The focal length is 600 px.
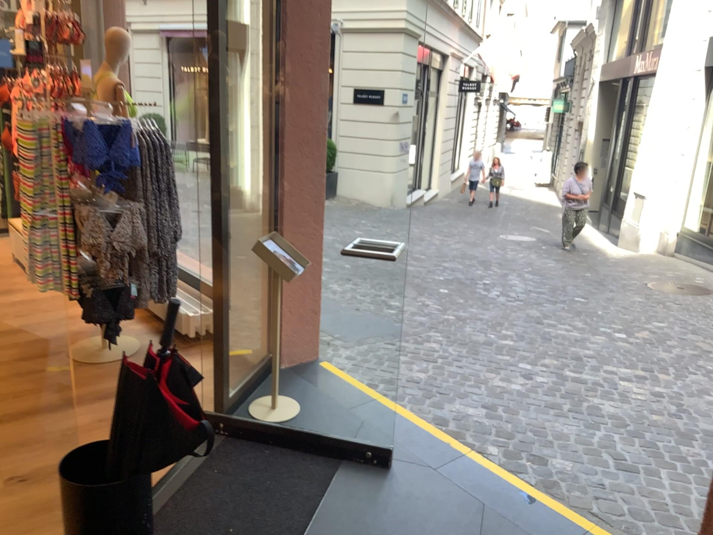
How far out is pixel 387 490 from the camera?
2.41 meters

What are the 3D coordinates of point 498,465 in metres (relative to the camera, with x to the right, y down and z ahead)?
(0.67, 0.89, 2.70)

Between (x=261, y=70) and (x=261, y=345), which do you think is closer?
(x=261, y=70)

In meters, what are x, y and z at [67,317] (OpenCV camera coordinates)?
(-1.93, 0.34, 4.07)

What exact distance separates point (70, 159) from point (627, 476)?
3140 millimetres

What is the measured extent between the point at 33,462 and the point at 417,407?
6.18 ft

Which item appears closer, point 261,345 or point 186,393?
point 186,393

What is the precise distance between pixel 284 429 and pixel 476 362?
1.88m

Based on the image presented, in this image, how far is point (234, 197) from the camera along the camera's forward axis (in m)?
3.45

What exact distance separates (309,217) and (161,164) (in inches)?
33.8

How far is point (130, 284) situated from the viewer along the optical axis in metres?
3.26

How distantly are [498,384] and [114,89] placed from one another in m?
2.85

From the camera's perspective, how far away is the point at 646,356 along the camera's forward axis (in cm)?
471

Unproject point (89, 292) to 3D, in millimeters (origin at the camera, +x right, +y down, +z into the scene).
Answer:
(-1442, 137, 3299)

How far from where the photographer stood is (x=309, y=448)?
2643 millimetres

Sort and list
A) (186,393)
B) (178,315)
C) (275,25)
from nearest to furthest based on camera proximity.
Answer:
1. (186,393)
2. (275,25)
3. (178,315)

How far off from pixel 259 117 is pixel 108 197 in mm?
875

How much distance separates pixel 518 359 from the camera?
435 centimetres

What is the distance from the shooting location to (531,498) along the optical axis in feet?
7.97

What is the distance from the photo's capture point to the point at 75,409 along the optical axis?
9.67ft

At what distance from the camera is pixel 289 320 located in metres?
3.41

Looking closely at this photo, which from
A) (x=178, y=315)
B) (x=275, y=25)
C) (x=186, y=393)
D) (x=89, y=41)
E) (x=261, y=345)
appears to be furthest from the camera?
(x=89, y=41)
